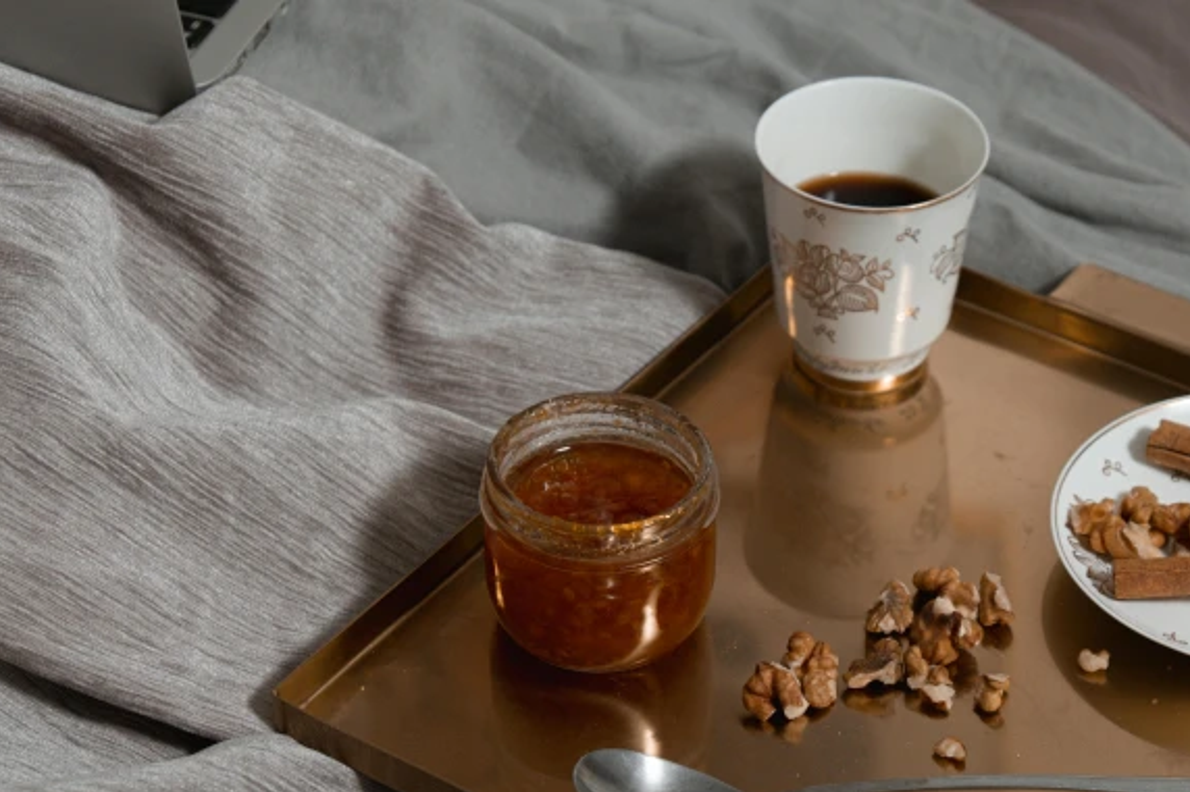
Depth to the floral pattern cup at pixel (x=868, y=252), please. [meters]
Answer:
Around 0.80 meters.
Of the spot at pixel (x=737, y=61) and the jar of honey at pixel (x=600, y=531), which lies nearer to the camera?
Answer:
The closer one is the jar of honey at pixel (x=600, y=531).
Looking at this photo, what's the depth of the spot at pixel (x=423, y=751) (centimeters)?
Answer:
Around 72 centimeters.
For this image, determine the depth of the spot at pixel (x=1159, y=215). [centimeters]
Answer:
90 centimeters.
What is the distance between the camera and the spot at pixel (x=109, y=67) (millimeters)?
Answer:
Somewhere near 829 millimeters.
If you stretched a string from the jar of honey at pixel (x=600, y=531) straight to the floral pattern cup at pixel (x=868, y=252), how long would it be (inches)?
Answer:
~6 inches
